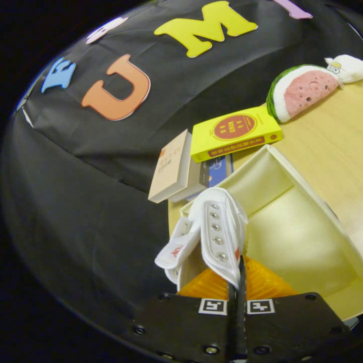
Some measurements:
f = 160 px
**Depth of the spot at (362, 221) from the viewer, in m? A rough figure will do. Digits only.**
0.13

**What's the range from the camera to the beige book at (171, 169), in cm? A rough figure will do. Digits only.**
50

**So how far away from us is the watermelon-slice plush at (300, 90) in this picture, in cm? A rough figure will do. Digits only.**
29

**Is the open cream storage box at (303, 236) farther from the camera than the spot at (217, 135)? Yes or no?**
no

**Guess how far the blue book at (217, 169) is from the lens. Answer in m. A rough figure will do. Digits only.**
0.47

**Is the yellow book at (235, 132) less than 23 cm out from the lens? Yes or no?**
no

